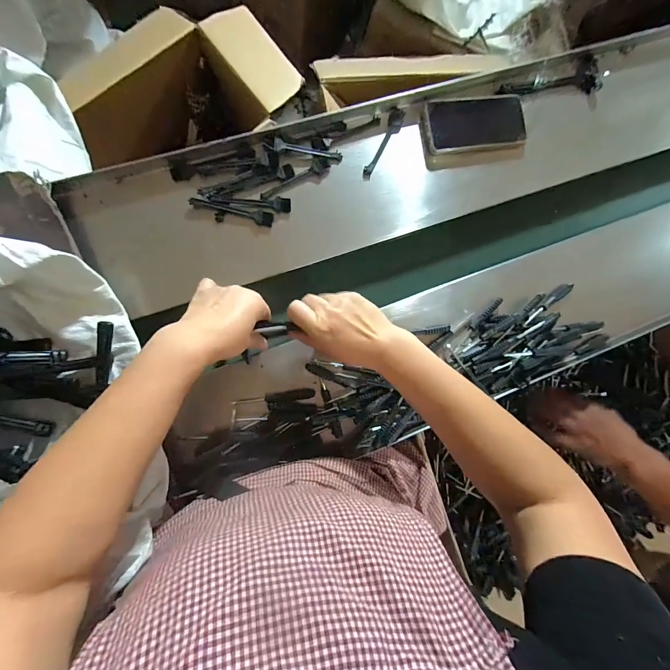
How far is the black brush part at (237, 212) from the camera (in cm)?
45.3
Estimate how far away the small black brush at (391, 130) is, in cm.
49.2
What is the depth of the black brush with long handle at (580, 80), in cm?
52.4
